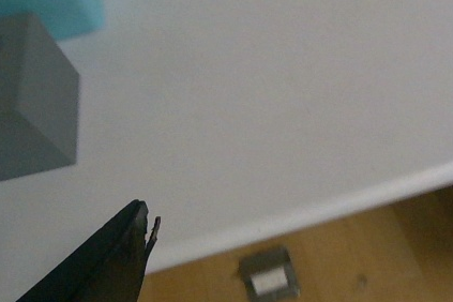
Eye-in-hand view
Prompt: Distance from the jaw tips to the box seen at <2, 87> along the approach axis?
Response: 19.9 cm from the fingertips.

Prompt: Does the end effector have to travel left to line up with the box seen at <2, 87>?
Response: yes

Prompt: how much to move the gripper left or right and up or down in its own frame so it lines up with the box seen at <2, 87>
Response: You'd move 20.3 cm to the left and 7.2 cm down.

